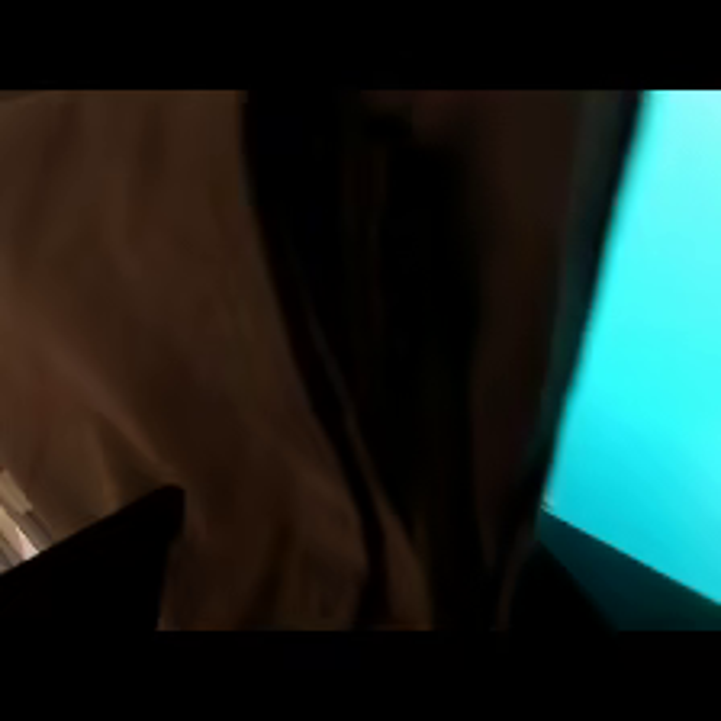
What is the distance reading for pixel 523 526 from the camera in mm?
146

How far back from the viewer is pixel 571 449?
0.15 meters

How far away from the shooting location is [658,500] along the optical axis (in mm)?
141

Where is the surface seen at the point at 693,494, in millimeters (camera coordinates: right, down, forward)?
(70, 17, 136)

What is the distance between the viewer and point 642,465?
14.1 cm

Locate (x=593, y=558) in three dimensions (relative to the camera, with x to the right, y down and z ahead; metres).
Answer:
(0.049, 0.028, 0.129)

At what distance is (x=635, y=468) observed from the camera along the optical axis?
14.2 centimetres

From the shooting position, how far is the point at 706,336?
0.12 metres

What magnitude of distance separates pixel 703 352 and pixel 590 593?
4.4 cm

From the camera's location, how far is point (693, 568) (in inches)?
5.59

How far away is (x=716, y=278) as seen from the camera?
0.12m

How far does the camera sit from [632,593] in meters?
0.12

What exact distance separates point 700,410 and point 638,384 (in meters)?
0.01

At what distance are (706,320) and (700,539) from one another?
44mm

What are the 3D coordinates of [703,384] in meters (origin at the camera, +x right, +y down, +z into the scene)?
(0.066, -0.003, 0.126)

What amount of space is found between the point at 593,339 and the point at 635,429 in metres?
0.02

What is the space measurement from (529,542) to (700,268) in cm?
5.6
